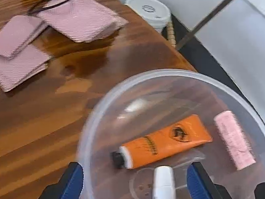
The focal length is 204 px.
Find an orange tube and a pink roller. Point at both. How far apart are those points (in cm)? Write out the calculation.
Orange tube: pixel (164, 142), depth ≈ 19.1 cm
Pink roller: pixel (233, 141), depth ≈ 21.0 cm
Offset in the image plane ≈ 8.4 cm
Depth offset = 21.0 - 19.1 = 1.9 cm
Straight-line distance = √(offset in the image plane² + depth offset²) = √(8.4² + 1.9²) = 8.6 cm
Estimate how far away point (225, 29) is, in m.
1.007
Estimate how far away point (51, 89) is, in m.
0.218
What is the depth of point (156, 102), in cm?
22.8
